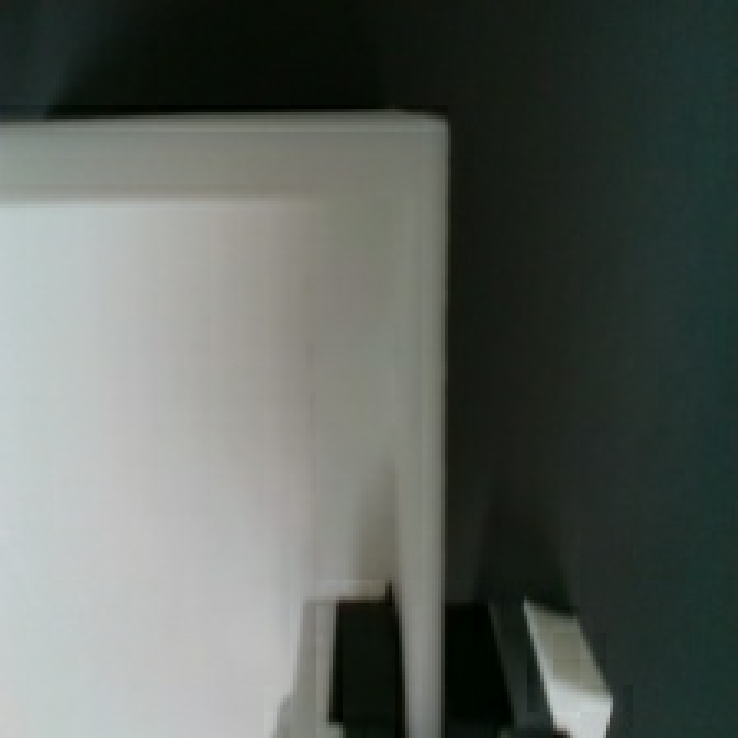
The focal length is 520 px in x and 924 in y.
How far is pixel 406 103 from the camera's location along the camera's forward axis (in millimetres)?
169

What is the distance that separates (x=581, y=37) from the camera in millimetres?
168

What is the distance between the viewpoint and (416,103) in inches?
6.67

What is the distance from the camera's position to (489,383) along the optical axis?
0.183m

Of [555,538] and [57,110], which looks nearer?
[57,110]

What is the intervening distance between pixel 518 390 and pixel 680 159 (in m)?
0.068

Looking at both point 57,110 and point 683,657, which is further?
point 683,657

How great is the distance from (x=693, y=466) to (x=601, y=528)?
0.115 feet

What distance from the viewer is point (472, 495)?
18.9 cm

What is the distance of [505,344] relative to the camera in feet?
0.596

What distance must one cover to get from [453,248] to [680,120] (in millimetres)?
78

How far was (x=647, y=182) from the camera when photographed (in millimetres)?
175

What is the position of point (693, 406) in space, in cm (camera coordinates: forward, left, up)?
(18.7, -11.4, -0.9)

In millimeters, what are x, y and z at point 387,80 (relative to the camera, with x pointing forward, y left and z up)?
(168, -4, 51)

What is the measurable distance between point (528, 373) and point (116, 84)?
14.7cm

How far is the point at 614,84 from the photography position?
0.558ft

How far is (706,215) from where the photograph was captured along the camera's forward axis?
177 mm

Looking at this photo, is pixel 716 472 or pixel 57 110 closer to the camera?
pixel 57 110

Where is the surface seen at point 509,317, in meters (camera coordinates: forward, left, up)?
(0.180, -0.047, 0.009)

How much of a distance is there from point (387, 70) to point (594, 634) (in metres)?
0.140
